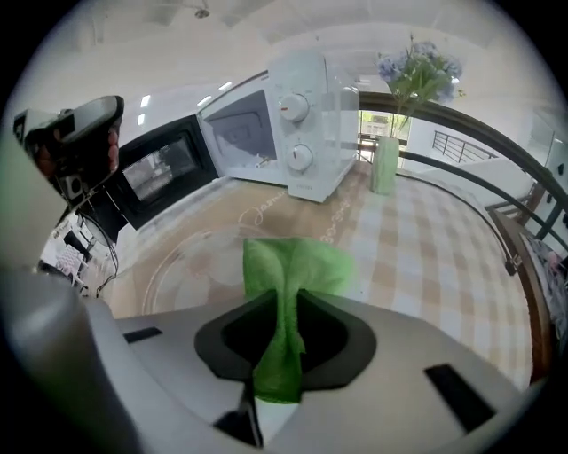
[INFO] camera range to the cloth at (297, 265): 115 mm
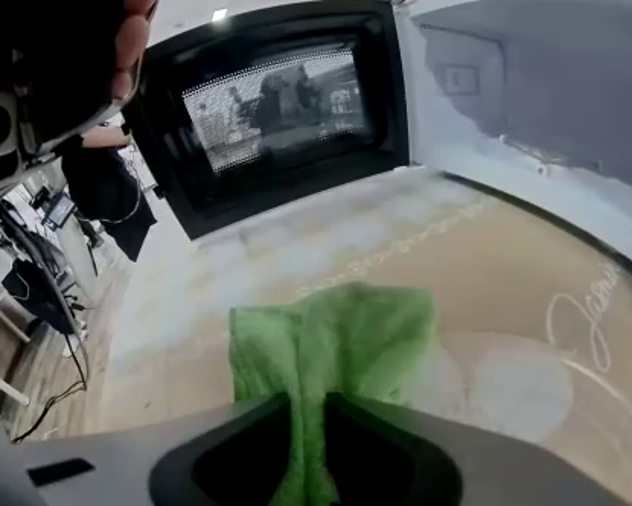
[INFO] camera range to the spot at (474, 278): 163 mm
